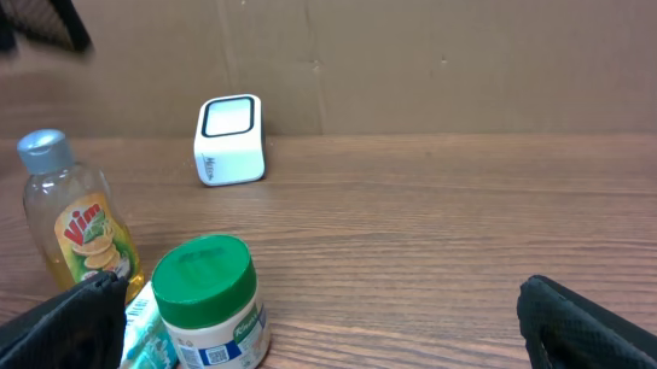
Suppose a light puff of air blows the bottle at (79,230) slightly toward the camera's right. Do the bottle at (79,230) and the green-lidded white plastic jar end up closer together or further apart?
Closer together
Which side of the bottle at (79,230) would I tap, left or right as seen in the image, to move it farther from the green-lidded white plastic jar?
Right
